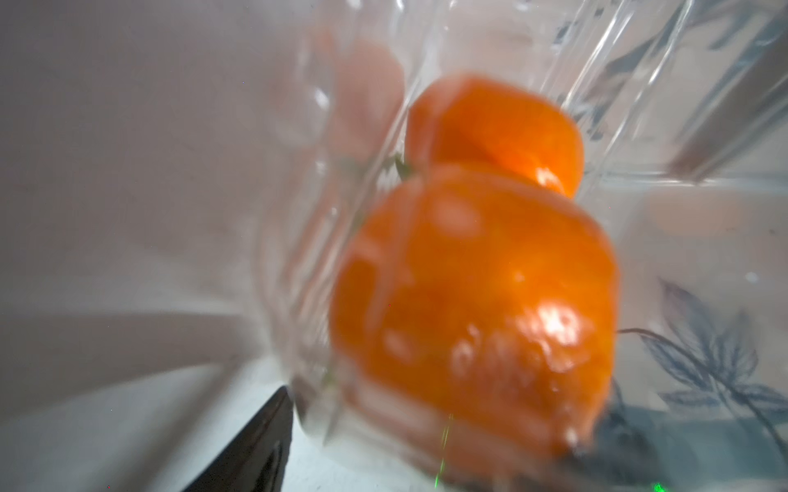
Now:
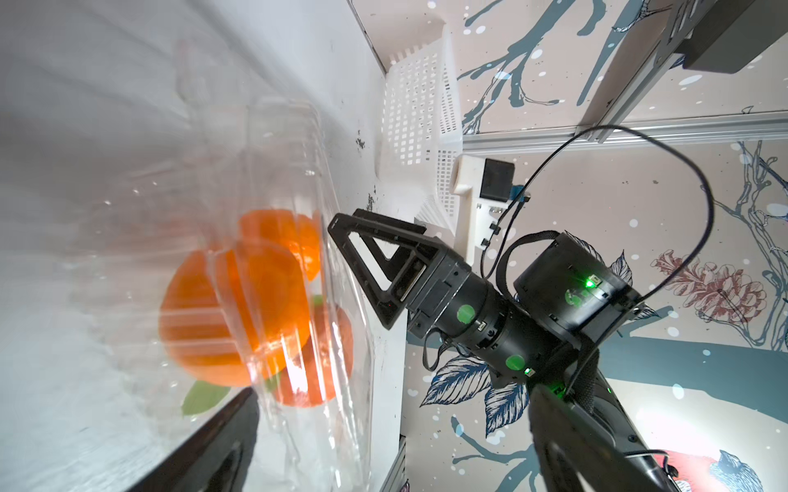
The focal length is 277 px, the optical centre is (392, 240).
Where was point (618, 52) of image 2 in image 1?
[751, 73]
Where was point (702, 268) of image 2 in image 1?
out of view
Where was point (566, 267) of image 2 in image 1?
moved
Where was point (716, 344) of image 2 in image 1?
out of view
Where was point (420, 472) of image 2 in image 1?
out of view
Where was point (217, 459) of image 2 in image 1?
on the gripper
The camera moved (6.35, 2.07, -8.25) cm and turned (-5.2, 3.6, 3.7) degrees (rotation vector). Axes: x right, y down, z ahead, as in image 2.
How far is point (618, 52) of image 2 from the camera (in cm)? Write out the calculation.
Match in image 1: (751, 73)
Lens distortion: small, but non-square pixels can throw off triangulation
Depth by eye ≈ 45.0 cm
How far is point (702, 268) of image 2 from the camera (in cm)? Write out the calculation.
Match in image 1: out of view, so can't triangulate
Depth by eye ≈ 54.5 cm
